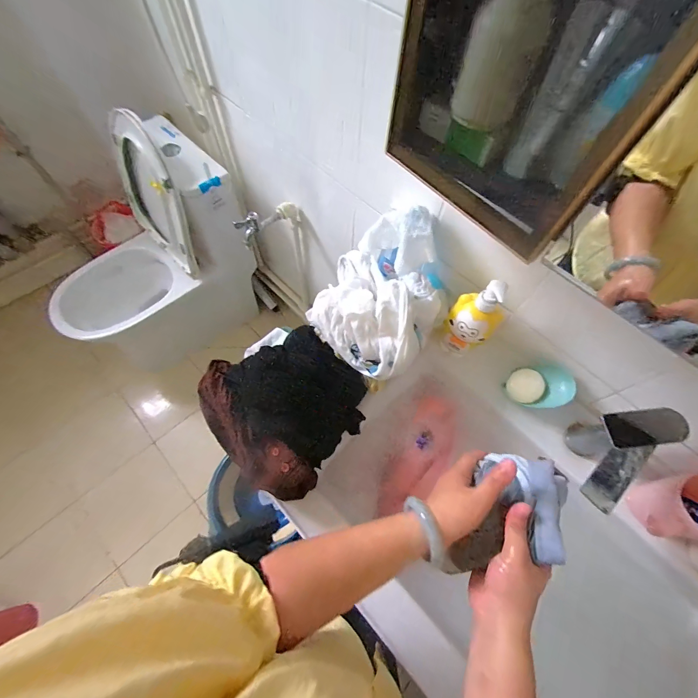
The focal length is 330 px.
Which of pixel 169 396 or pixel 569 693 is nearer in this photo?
pixel 569 693

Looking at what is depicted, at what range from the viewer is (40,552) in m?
1.119

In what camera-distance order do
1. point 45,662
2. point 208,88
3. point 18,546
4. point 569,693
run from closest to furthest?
point 45,662, point 569,693, point 208,88, point 18,546

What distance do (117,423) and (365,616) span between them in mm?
1236

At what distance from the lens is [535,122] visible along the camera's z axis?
328mm

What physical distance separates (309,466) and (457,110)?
0.496m

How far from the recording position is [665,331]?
1.433 ft

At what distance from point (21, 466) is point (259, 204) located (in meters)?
1.183

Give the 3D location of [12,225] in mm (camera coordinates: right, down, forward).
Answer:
(-1262, -464, 1222)

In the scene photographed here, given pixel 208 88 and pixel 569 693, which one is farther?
pixel 208 88

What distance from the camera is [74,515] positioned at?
1.171 m

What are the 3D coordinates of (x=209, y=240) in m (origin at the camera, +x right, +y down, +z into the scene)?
(-0.456, -0.354, 1.065)

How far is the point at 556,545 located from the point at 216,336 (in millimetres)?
1320

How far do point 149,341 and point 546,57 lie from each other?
129.5 cm

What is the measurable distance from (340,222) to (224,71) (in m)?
0.474

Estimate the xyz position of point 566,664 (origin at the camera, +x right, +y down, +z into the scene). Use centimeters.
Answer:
(33.6, 48.8, 50.4)

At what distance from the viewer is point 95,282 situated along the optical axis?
1.193 m

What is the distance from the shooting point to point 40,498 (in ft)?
3.673

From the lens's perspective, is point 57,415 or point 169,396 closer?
point 57,415

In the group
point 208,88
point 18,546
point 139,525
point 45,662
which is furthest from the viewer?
point 139,525

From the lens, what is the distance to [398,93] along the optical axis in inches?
13.99

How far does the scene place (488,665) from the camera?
0.302m

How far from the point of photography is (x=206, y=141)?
3.305 feet
